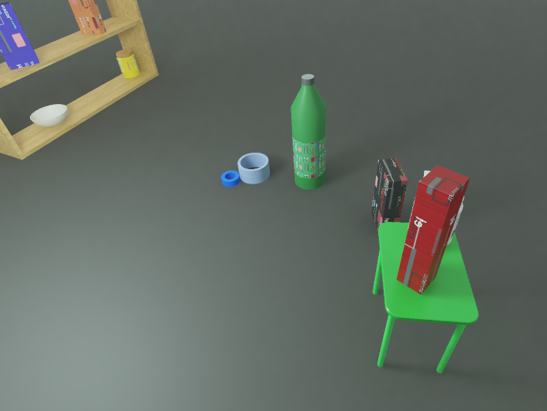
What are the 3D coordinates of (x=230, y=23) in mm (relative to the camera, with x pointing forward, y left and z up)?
(2277, 262, 1114)

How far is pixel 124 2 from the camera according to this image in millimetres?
1572

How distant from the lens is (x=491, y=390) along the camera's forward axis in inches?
24.69

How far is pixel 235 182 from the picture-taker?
3.572 feet

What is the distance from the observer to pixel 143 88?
65.52 inches

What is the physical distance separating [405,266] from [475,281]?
34.3 centimetres

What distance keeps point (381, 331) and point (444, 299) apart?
0.690 ft

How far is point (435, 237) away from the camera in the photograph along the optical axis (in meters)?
0.474

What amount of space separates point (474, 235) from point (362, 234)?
25.8 cm

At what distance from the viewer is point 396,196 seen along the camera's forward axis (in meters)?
0.816

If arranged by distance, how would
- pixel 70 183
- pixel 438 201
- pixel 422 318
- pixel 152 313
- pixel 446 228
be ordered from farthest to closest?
1. pixel 70 183
2. pixel 152 313
3. pixel 422 318
4. pixel 446 228
5. pixel 438 201

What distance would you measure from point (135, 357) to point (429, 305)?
21.72 inches

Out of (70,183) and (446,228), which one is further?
(70,183)

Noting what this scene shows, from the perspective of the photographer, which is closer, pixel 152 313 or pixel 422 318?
pixel 422 318

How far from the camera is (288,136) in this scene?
1.269m

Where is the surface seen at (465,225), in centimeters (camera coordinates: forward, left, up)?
(90.7, -46.9, -4.8)

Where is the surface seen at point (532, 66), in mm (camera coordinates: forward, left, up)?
(1513, -1056, 568)

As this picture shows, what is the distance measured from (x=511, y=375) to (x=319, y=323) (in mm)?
340

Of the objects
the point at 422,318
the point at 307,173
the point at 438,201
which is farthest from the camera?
the point at 307,173

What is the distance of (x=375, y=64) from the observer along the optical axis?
5.414ft

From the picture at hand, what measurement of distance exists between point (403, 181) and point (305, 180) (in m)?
0.309

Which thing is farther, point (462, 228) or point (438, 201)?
point (462, 228)

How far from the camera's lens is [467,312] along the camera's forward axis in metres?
0.527
